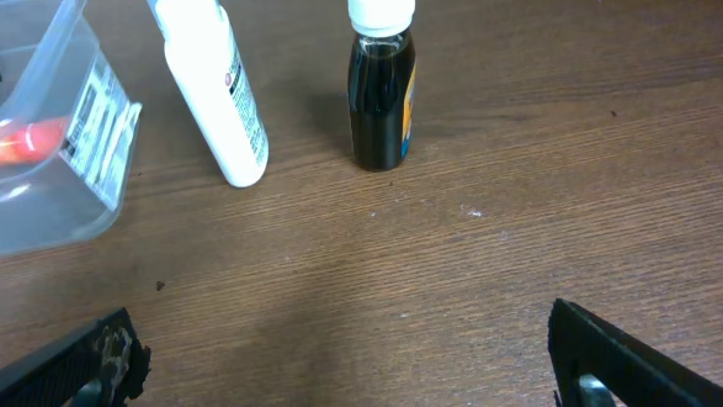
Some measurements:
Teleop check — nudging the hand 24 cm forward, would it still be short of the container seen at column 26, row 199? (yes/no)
No.

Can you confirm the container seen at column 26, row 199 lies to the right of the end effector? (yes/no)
No.

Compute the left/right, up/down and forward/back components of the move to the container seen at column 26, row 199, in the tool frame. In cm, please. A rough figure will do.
The gripper should go 17 cm left, 3 cm down and 13 cm forward.

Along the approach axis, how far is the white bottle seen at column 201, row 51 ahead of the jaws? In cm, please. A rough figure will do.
I'd say 12 cm.

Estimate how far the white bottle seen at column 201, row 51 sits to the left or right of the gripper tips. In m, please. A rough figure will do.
It's 0.06 m left.

